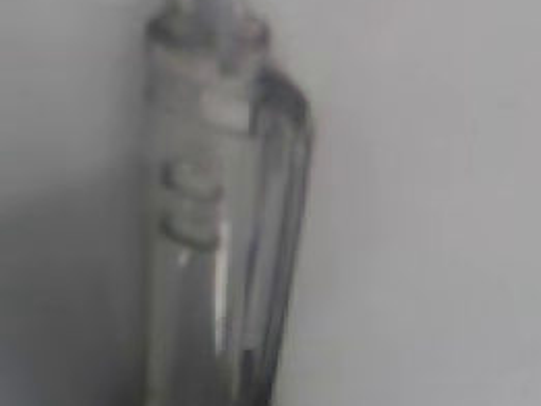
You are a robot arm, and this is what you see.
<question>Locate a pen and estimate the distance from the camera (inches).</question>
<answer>(202, 264), 3.7 inches</answer>
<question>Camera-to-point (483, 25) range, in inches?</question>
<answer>3.5 inches</answer>
